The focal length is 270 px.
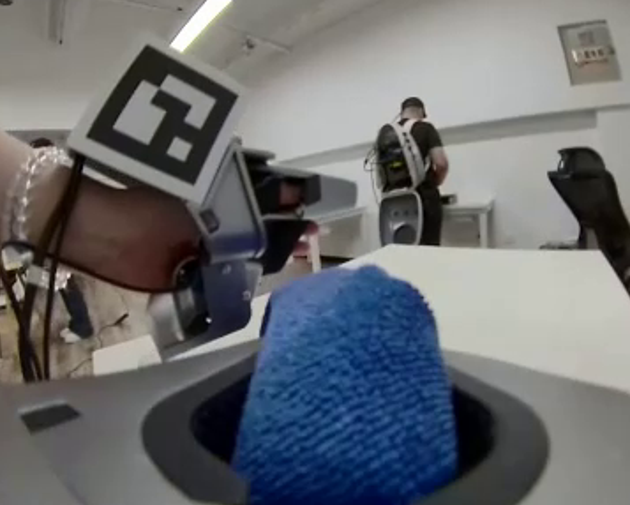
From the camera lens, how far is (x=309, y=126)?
3307mm

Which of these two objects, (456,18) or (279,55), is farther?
(279,55)

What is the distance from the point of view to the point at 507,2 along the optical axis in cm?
136.4

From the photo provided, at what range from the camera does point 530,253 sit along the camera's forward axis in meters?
0.565

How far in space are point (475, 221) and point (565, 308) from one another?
87.87 inches

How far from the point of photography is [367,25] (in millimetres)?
2331

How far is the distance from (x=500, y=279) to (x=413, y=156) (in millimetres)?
1303

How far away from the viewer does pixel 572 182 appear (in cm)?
104.5

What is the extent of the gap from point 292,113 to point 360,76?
1.211 m

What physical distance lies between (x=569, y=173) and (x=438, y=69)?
5.676ft

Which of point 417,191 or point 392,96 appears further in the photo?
point 392,96

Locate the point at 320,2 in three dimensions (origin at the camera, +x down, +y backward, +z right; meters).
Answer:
(-2.790, -2.209, -0.023)

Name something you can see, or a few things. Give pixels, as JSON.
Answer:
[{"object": "cloth", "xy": [341, 412]}]

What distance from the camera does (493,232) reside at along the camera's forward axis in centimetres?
221.8

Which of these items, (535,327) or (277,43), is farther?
(277,43)

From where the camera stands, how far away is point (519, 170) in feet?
6.214

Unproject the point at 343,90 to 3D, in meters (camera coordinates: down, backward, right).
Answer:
(-1.943, -2.818, 0.309)

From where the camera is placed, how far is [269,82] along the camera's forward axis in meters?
3.579
